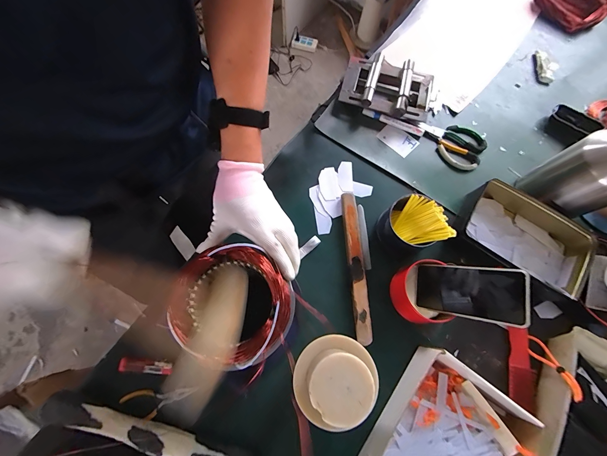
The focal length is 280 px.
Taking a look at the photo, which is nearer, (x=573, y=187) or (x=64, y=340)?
(x=573, y=187)

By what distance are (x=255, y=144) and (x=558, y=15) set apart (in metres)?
1.01

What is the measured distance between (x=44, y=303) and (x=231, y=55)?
1436 mm

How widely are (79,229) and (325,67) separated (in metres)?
1.76

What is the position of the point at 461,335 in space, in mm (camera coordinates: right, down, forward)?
(290, 197, 509)

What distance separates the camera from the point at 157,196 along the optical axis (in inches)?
18.51

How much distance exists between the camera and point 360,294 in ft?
1.62

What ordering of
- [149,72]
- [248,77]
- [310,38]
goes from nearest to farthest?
[149,72]
[248,77]
[310,38]

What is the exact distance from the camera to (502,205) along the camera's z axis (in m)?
0.58

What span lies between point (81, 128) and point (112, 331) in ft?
4.10

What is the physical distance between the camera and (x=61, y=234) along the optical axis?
0.27 meters

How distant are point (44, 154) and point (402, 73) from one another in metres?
0.66

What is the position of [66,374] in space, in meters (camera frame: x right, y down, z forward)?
(-0.726, 0.450, 0.852)

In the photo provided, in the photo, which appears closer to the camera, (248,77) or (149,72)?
(149,72)

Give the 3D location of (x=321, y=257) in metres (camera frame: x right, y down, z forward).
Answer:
(0.035, 0.057, 0.532)

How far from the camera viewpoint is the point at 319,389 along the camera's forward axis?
0.33 metres

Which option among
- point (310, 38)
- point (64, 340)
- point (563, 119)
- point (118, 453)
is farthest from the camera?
point (310, 38)

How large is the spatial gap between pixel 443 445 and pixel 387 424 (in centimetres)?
9.1

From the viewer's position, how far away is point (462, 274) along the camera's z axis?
2.265 ft

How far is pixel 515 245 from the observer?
1.768 feet

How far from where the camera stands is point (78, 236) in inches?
10.79

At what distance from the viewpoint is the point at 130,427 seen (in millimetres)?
404

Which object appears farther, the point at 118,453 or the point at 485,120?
the point at 485,120
